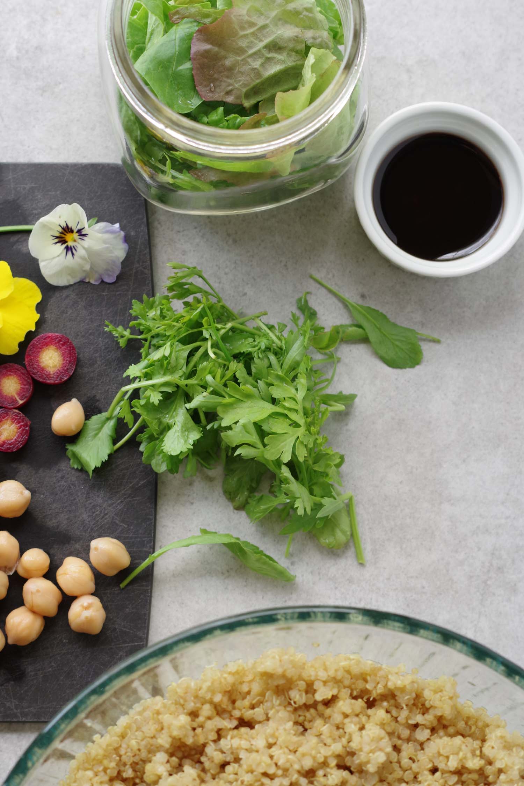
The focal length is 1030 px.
Operator: To pick up the dark balsamic dressing, how wide is it across? Roughly is fine.
Robot: Approximately 5 centimeters
Operator: How far from the camera would you say the arugula leaf at (x=233, y=546) is? Roughly is fine.
Robot: Approximately 36 centimeters
Operator: Ignore everything else; how wide is the white and purple pansy flower at (x=76, y=247)? Roughly is fine.
Robot: Approximately 3 centimeters
